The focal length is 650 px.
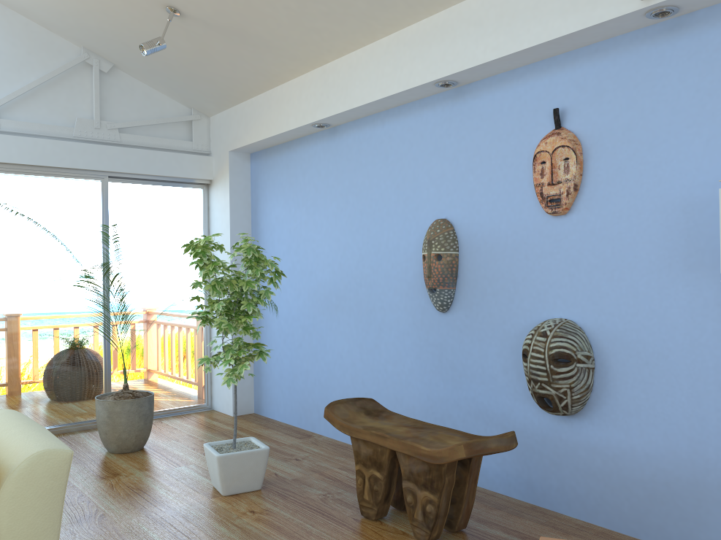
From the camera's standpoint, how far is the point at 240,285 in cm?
344

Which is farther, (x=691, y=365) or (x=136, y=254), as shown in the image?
(x=136, y=254)

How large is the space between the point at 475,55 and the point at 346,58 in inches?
43.5

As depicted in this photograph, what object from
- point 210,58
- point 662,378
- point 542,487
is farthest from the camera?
point 210,58

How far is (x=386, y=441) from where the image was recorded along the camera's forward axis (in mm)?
2945

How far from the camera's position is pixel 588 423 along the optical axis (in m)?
2.99

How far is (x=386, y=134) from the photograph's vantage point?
13.4 feet

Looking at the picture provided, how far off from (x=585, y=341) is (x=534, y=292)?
37 centimetres

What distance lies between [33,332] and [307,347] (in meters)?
2.02

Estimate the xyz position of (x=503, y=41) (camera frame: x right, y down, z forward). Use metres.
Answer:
(0.69, -1.10, 3.10)

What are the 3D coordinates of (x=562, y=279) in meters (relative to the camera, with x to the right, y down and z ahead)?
(0.96, 0.05, 3.09)

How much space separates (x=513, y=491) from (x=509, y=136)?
5.99ft

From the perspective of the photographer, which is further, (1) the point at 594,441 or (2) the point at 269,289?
(2) the point at 269,289

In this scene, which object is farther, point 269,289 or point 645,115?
point 269,289

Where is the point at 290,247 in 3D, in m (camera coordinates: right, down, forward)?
(-0.54, -0.18, 5.01)

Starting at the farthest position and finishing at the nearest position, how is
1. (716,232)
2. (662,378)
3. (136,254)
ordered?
(136,254)
(662,378)
(716,232)

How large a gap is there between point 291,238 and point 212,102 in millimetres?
1363

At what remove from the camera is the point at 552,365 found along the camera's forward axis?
294cm

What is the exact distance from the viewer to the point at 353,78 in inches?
159

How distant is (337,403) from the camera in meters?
3.38

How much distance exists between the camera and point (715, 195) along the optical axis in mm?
2541

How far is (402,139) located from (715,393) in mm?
2237

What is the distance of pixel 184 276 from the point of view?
18.2 feet
